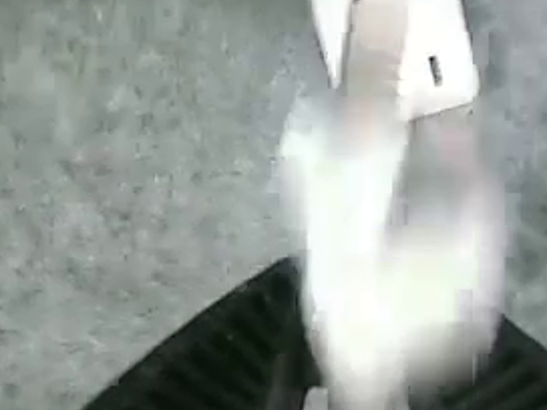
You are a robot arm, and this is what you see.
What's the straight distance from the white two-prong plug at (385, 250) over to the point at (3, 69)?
12.4 centimetres

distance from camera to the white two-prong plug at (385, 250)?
11.1 centimetres

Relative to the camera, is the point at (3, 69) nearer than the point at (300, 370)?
nope

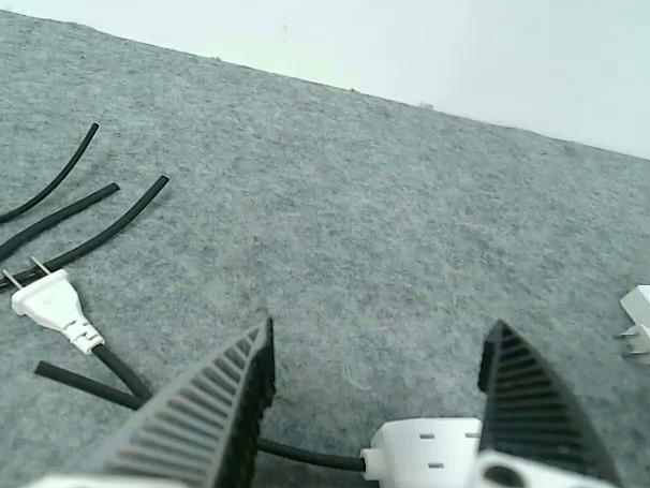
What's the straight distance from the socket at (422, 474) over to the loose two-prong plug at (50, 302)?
16.6 centimetres

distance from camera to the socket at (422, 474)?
18.7 centimetres

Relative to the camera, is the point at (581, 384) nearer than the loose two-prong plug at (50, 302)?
nope

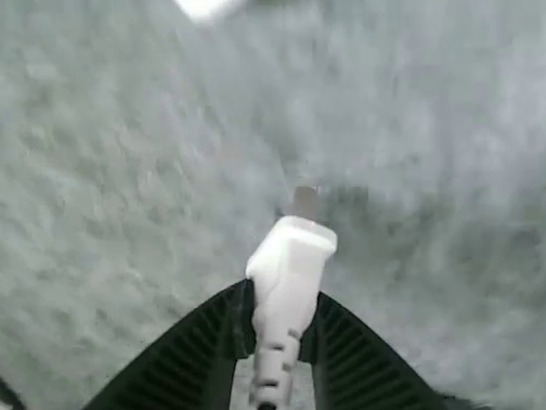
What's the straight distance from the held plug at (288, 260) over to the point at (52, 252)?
8.1 centimetres

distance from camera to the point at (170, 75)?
12.1 centimetres

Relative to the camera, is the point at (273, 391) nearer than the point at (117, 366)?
yep

